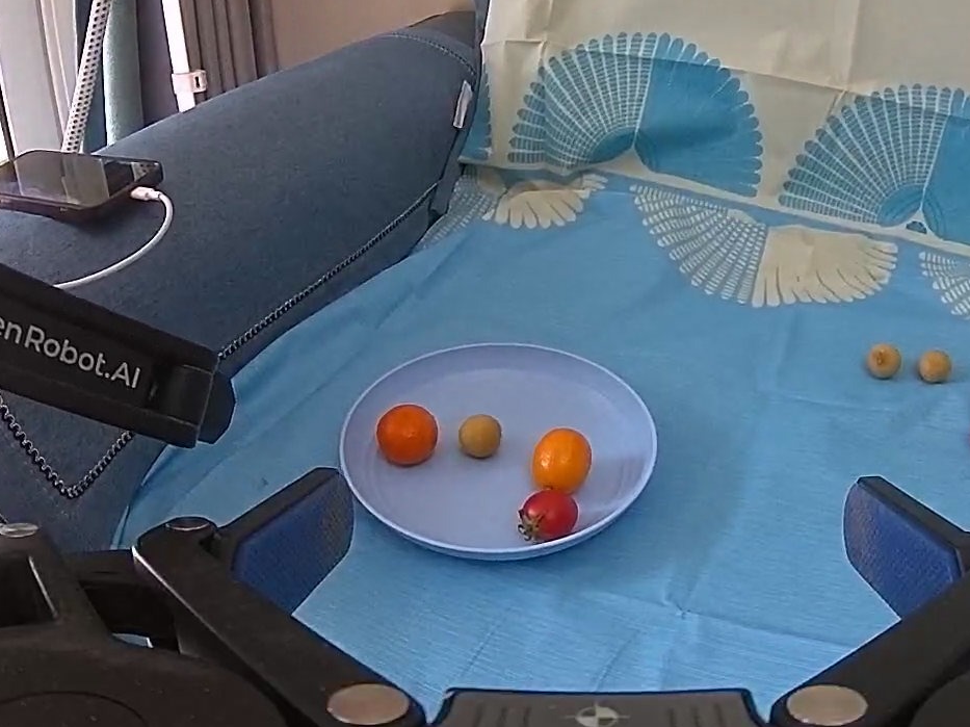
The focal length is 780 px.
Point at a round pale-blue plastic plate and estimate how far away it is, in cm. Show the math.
Location: (454, 502)
Edge pixels: (340, 452), (655, 452)
Size in pixels = 655 - 340 = 315 px
Real size ~ 19.1 cm
Distance from the camera = focal length * real size / size in pixels = 780 * 19.1 / 315 = 47.3 cm
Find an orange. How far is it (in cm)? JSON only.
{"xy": [565, 451], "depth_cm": 44.6}
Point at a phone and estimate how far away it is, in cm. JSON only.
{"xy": [50, 183], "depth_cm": 42.6}
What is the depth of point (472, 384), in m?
0.528
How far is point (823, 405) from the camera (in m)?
0.536
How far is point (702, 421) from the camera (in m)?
0.520
